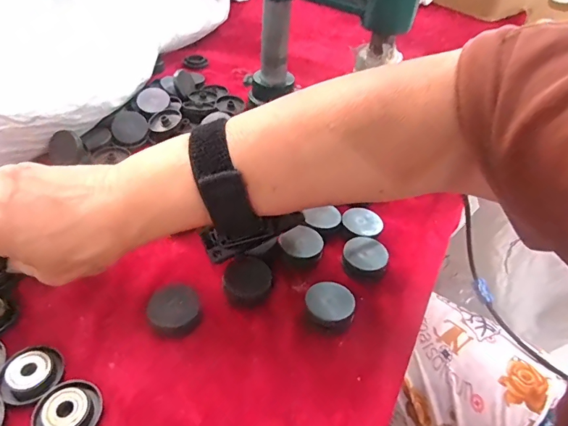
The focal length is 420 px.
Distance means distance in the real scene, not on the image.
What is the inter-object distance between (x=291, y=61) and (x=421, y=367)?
0.421 m

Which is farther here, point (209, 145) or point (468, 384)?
point (468, 384)

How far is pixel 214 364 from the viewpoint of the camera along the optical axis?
0.252m

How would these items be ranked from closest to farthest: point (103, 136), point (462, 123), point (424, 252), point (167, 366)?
point (462, 123), point (167, 366), point (424, 252), point (103, 136)

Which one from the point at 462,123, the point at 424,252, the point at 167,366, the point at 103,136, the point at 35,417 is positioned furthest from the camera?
the point at 103,136

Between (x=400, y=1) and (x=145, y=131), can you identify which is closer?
(x=400, y=1)

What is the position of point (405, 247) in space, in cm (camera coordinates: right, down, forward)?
(9.6, 2.7, 32.8)

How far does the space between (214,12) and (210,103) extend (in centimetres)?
24.0

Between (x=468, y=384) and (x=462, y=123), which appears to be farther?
(x=468, y=384)

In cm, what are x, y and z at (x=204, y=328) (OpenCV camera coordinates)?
(-5.1, 7.4, 26.7)

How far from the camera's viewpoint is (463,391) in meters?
0.400

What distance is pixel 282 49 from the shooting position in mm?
409

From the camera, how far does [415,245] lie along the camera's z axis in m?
0.333

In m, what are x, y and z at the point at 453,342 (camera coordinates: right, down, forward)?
(0.169, 0.129, 0.416)

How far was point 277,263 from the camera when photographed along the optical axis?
29.8cm

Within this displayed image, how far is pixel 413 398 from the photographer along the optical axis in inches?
16.67

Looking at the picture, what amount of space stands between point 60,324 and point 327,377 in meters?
0.168

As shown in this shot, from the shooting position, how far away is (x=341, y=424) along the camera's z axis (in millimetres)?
229

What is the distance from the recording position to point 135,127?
1.328 feet

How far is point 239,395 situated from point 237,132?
5.83 inches

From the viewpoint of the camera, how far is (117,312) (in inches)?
10.59

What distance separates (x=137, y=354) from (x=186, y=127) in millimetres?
241

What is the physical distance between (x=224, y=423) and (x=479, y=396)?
0.281m
